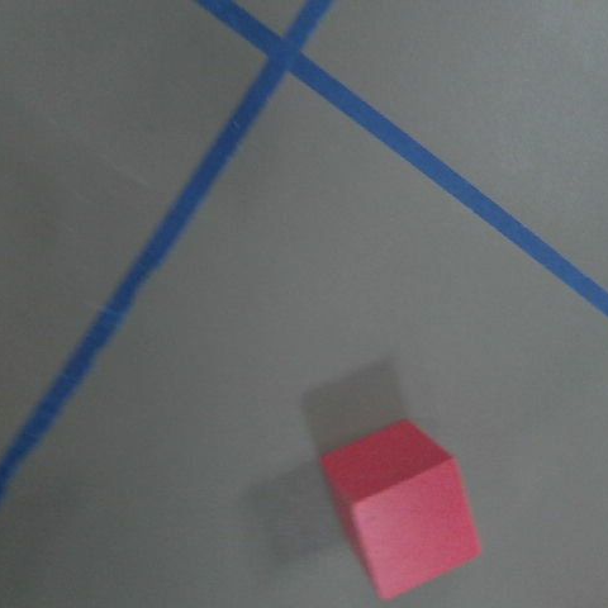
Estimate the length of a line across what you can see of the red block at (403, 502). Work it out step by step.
True size: about 7.0 cm
Opposite edges: (373, 433), (436, 575)
Size in the image = sqrt((436 - 373)^2 + (575 - 433)^2) = 155 px
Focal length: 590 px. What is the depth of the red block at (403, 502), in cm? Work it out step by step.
Depth = focal length * true size / size in the image = 590 * 7.0 / 155 = 26.6 cm
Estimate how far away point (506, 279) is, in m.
0.304
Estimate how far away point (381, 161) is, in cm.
27.9
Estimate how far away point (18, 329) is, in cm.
25.5
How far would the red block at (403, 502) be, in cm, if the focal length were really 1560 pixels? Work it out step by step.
Depth = focal length * true size / size in the image = 1560 * 7.0 / 155 = 70.5 cm
